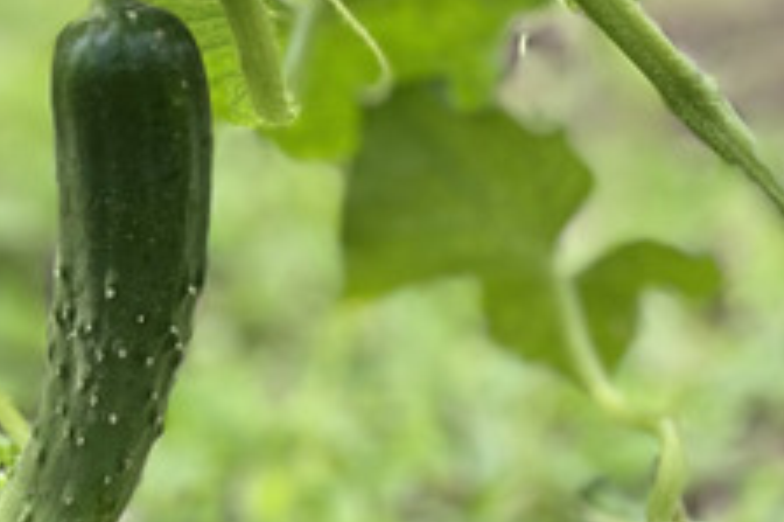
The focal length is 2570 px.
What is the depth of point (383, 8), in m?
0.795
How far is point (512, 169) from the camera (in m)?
0.845
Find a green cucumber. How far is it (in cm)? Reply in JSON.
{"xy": [106, 296], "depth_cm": 64.4}
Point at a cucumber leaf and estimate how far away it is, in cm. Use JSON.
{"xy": [495, 225], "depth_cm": 86.0}
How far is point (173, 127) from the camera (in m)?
0.633
